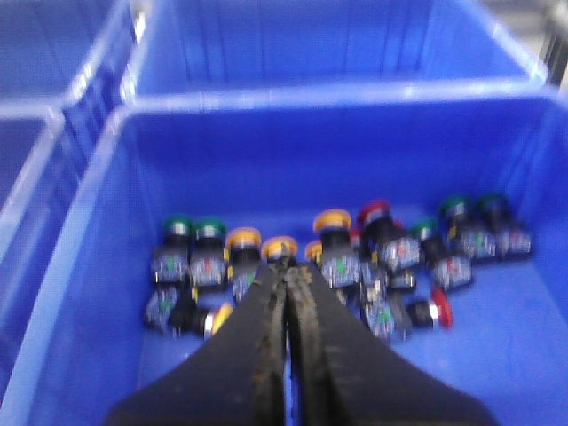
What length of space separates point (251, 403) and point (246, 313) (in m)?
0.032

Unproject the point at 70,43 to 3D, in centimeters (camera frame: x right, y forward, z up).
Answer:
(-31.9, 65.7, 22.4)

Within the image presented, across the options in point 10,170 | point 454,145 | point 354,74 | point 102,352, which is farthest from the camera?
point 354,74

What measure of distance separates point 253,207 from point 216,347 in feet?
1.376

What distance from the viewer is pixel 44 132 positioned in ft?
1.231

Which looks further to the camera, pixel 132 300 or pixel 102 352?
pixel 132 300

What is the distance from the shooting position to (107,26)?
1.764 ft

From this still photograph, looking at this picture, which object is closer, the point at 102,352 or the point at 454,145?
the point at 102,352

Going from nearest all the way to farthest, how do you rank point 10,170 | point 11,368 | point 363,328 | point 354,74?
point 363,328
point 11,368
point 10,170
point 354,74

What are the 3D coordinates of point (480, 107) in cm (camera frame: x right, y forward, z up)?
(18.9, 42.6, 8.4)

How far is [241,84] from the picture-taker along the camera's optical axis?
70.0 cm

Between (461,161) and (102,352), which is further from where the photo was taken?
(461,161)

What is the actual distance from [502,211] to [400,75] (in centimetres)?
31.7

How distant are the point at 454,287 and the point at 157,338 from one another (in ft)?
0.940

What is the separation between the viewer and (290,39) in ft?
2.176

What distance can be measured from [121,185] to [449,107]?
12.15 inches

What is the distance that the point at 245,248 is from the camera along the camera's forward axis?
0.444m

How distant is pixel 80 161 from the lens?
422 millimetres

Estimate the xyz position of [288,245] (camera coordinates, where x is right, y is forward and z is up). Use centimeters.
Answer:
(0.4, 44.3, -5.1)

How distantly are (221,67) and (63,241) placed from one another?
45.9 centimetres

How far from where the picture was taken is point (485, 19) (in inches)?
21.46

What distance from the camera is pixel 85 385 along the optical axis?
28.1 centimetres

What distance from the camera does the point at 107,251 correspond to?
33.2 centimetres
